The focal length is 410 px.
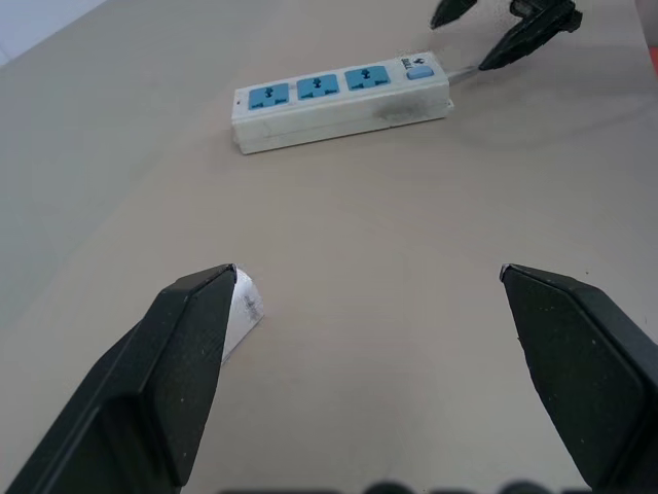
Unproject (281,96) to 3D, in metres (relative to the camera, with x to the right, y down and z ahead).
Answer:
(-0.040, -0.127, 0.342)

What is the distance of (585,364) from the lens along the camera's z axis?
6.9 cm

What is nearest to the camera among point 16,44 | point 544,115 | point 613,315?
point 613,315

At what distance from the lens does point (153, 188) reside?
1.161ft

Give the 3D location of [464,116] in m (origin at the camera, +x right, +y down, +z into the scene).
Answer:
(0.117, -0.112, 0.348)

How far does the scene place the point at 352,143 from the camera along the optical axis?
1.151ft

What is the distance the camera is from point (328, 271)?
0.860ft

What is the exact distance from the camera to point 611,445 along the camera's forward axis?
6.4 cm

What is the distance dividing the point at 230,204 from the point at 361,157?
113 millimetres

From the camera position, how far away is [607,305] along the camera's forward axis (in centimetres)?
7.1

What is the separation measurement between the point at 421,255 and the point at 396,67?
0.180 metres

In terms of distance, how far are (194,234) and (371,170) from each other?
0.478 ft

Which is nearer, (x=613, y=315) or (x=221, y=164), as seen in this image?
(x=613, y=315)

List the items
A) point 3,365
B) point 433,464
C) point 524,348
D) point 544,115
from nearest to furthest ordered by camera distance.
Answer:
point 524,348 < point 433,464 < point 3,365 < point 544,115

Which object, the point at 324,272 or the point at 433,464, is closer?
the point at 433,464

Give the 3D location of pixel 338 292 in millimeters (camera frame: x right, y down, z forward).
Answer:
(6, 28, 249)

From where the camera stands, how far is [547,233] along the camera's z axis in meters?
0.254

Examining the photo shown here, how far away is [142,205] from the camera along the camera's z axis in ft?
1.120

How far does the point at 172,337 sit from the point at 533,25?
1.249ft

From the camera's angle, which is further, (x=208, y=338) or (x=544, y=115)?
(x=544, y=115)

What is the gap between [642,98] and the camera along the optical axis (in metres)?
0.324

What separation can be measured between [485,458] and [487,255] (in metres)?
0.119

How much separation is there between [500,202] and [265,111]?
19.4 centimetres
